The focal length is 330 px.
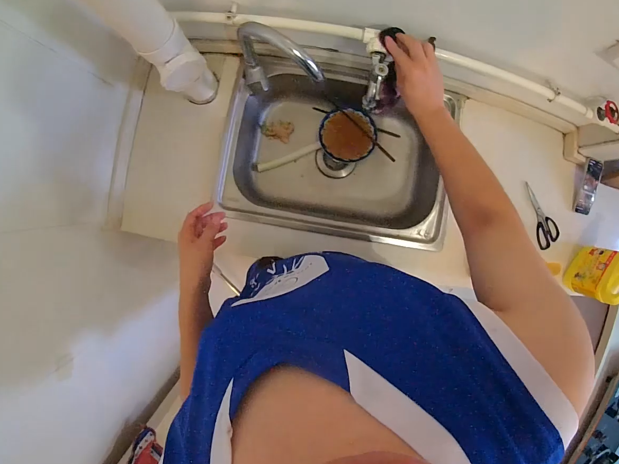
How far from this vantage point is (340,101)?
786mm

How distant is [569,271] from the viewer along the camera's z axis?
70.0cm

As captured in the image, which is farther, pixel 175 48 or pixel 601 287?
pixel 601 287

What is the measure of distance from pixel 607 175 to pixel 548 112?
31.4 cm

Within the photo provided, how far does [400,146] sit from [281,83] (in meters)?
0.36

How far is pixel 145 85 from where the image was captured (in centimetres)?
68.5

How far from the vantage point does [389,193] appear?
826 mm

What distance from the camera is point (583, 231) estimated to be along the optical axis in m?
0.70

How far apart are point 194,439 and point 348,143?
0.75 m

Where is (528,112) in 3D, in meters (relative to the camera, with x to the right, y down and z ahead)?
(0.565, -0.300, 0.653)

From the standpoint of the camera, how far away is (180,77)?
49.7 cm

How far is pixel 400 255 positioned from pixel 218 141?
1.595 ft

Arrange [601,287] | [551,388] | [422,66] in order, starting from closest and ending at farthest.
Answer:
1. [551,388]
2. [422,66]
3. [601,287]

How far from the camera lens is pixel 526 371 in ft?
0.54

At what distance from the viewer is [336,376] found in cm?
20.3

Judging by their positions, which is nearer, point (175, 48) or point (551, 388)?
point (551, 388)

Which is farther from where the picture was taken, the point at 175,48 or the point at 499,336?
the point at 175,48

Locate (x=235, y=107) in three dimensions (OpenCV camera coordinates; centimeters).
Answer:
(-17.3, -28.5, 69.6)

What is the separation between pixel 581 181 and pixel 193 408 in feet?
3.29

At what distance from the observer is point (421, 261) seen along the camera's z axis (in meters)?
0.71

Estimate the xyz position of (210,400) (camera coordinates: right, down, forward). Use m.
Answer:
(-0.081, 0.139, 0.231)

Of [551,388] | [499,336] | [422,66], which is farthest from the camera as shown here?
[422,66]

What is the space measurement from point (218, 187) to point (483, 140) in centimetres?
64.0
